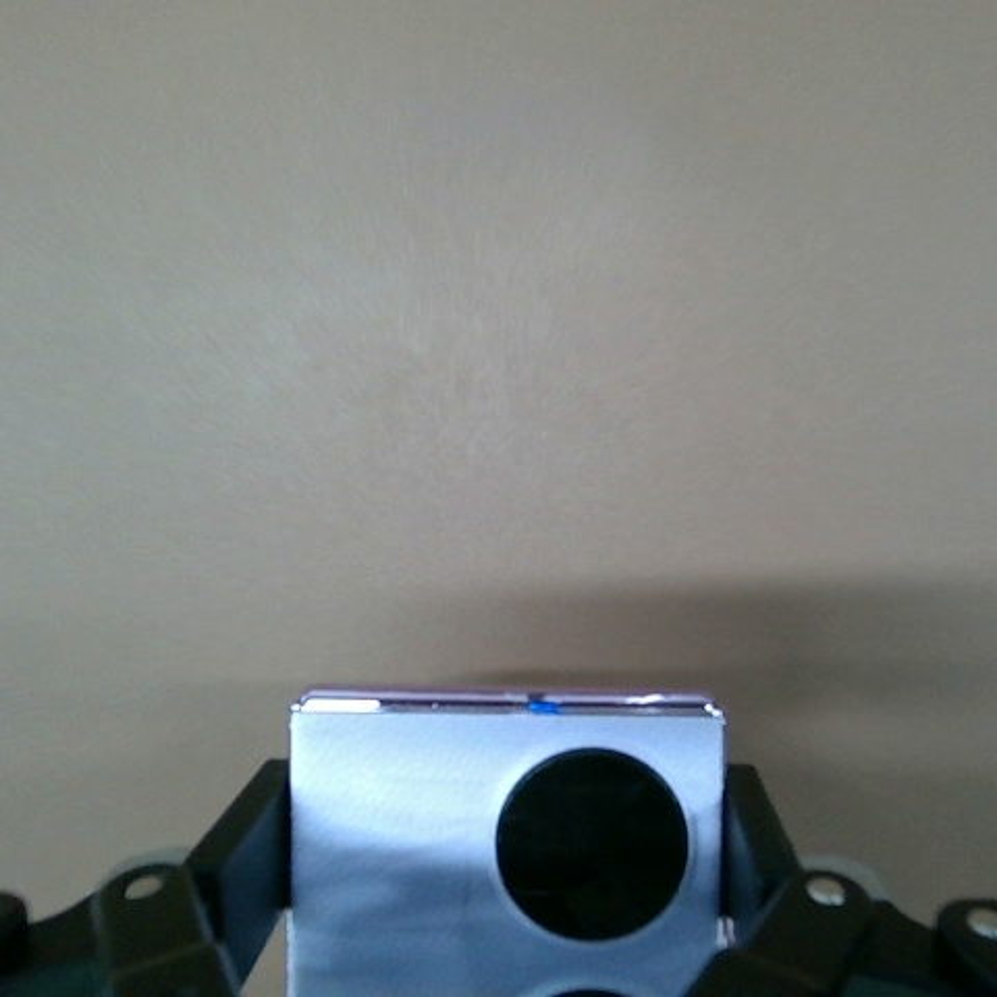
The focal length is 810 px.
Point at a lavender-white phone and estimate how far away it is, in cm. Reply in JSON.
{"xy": [505, 833], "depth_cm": 13.3}
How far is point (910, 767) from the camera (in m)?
0.205
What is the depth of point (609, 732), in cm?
13.4
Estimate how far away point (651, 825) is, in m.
0.133
